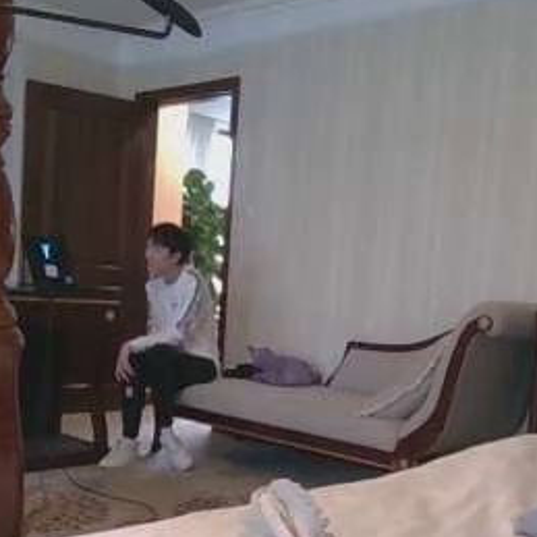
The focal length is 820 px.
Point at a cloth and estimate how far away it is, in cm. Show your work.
Position in the image: (183, 320)
Opposite edges: (175, 345), (190, 266)
Span in the image = √((190 − 175)² + (345 − 266)²) = 80 px
True span ≈ 40.0 cm
Distance = focal length × true span ÷ span in the image = 820 × 40.0 ÷ 80 = 410.0 cm
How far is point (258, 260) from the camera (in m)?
4.744
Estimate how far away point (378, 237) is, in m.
4.184
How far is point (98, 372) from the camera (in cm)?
407.6
